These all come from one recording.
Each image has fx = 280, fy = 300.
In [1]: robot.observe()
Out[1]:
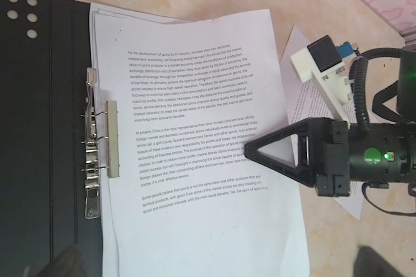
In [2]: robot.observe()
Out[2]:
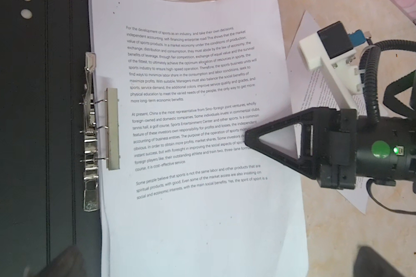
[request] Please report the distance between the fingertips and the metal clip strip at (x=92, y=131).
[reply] 200 millimetres
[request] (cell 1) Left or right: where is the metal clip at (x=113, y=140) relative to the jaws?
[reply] left
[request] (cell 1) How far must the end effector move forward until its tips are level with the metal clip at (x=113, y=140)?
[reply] 164 millimetres
